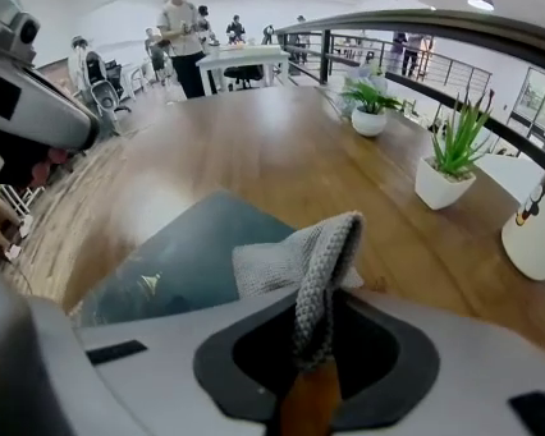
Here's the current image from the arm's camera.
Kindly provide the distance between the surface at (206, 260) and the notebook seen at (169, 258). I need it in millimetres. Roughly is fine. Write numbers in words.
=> Thirty-five millimetres
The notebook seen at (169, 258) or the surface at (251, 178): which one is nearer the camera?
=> The notebook seen at (169, 258)
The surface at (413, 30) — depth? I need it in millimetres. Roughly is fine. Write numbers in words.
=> Three hundred three millimetres
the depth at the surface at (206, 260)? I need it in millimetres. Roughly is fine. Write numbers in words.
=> One hundred fifty-six millimetres
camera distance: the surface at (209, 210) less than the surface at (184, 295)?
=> No
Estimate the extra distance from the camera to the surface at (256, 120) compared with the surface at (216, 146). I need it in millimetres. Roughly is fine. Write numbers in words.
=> Fifty-five millimetres
